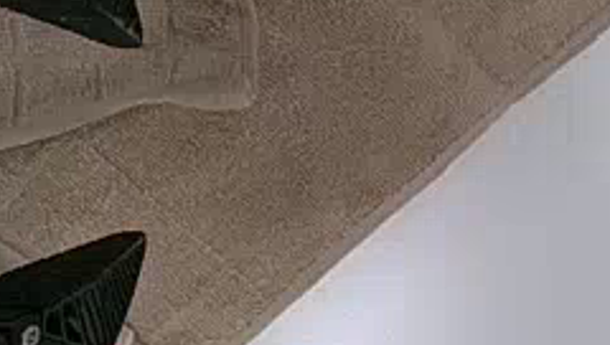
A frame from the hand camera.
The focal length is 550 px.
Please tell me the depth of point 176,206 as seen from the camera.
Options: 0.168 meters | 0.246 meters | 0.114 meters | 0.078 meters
0.246 meters
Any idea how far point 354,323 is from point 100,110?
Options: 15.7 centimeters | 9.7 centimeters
15.7 centimeters
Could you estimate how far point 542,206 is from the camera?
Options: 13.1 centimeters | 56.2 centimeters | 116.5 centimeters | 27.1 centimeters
27.1 centimeters
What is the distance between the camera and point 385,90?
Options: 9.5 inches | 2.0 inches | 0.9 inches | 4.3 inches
9.5 inches
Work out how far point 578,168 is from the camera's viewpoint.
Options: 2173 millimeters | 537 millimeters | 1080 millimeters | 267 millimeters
267 millimeters
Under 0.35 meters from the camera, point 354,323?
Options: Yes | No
Yes
